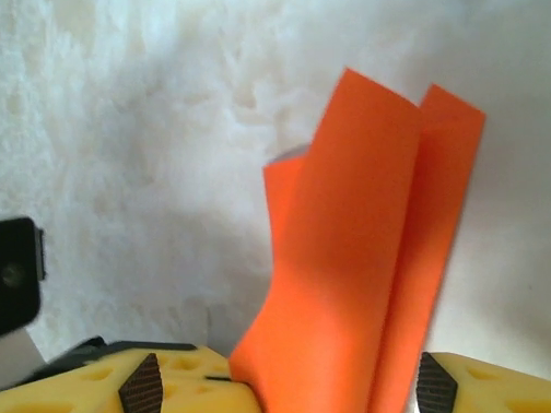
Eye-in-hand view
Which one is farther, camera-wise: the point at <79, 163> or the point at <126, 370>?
the point at <79, 163>

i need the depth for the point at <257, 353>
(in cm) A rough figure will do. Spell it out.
thirteen centimetres

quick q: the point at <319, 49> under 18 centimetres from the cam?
yes

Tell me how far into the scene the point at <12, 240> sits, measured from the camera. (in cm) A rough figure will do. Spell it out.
sixteen centimetres

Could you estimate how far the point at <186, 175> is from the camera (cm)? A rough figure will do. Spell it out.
twenty centimetres

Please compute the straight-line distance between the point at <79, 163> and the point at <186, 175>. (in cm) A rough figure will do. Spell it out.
fourteen centimetres

